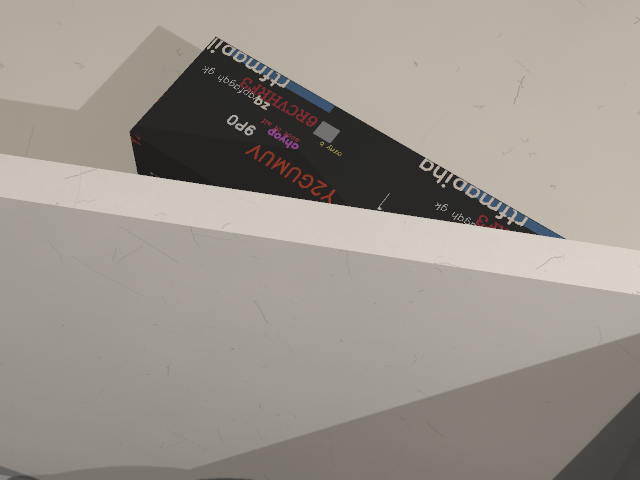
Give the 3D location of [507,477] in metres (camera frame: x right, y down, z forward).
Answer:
(0.045, 0.057, 0.318)

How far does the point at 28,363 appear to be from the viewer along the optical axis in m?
0.304

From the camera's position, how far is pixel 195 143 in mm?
402

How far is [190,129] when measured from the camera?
0.404 meters

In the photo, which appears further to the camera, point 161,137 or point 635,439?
point 161,137

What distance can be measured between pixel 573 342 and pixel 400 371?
0.040 meters

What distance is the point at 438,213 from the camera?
0.392 metres

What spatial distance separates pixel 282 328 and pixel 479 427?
0.185 feet

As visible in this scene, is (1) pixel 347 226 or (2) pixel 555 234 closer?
(1) pixel 347 226

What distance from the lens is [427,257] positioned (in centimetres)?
23.2

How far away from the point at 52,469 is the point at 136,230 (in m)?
0.154

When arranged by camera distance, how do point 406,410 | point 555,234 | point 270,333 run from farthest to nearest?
point 555,234
point 406,410
point 270,333

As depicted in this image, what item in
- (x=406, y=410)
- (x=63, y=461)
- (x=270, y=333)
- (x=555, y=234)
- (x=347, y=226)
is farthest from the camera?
(x=555, y=234)

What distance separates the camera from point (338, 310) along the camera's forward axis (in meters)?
0.253

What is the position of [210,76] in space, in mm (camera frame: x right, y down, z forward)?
(-34, -51, 414)

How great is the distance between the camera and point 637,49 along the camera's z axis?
465mm

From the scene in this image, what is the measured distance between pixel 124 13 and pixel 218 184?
0.104 meters

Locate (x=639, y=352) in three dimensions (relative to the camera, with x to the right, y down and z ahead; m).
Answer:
(0.059, 0.021, 0.248)

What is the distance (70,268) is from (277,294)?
0.041m

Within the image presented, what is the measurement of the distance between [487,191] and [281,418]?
0.506 ft

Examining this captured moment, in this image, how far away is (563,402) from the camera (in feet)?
0.898

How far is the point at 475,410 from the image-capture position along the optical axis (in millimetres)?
285
